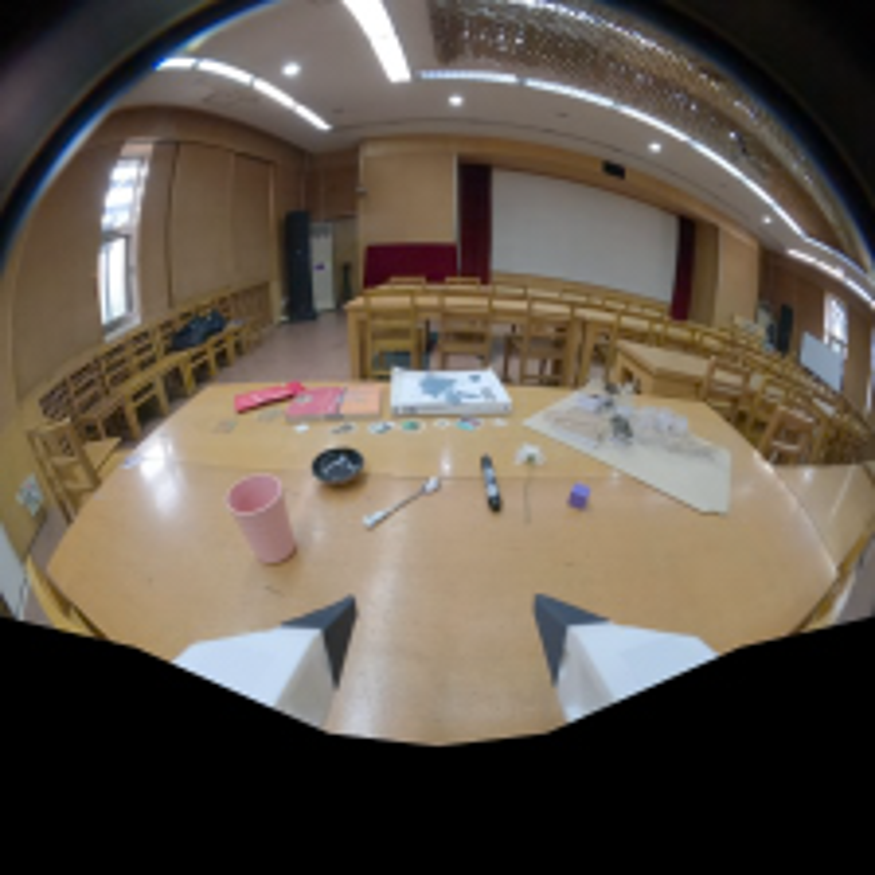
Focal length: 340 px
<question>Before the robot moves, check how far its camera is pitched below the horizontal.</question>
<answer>31°</answer>
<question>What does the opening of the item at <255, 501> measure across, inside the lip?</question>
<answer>7.2 cm</answer>
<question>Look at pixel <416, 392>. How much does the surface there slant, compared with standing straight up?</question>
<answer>88°</answer>
